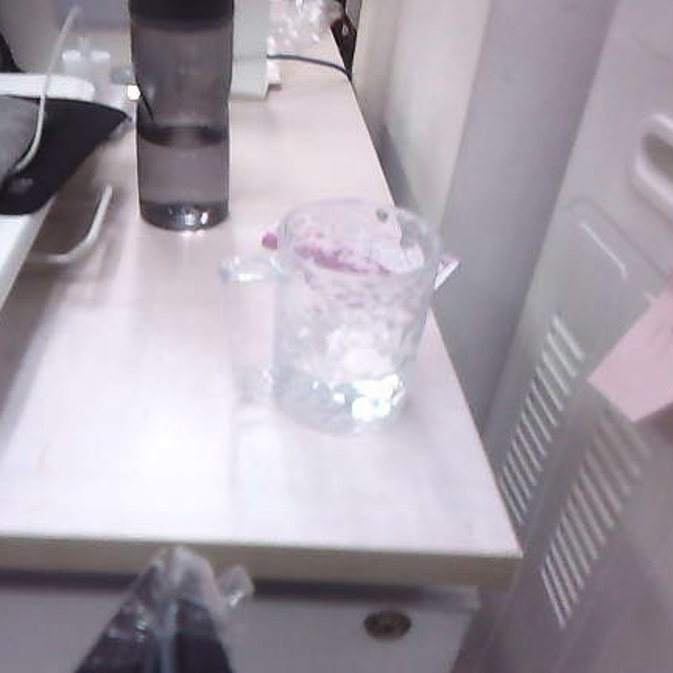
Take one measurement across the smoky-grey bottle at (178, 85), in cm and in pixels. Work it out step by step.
Actual size: about 6.3 cm
Opposite edges: (138, 83), (228, 89)
Apparent size = sqrt((228 - 138)^2 + (89 - 83)^2) = 90 px
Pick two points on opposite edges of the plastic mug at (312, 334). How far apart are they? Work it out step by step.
Actual size: about 11.5 cm
Opposite edges: (292, 416), (346, 200)
Apparent size = sqrt((346 - 292)^2 + (416 - 200)^2) = 223 px
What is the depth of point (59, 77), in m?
0.656
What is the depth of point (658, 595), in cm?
37.5
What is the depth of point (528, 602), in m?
0.534
